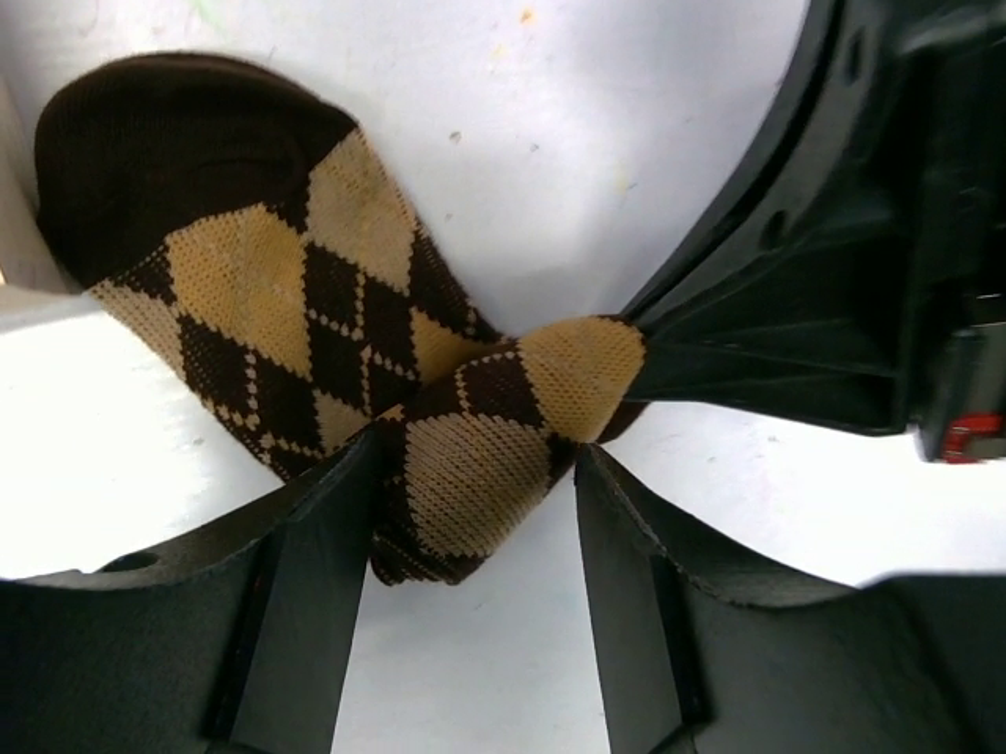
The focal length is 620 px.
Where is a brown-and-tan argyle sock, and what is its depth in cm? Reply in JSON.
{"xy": [217, 203], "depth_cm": 15.2}
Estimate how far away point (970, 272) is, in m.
0.104
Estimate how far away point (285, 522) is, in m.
0.092
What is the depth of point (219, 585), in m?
0.067
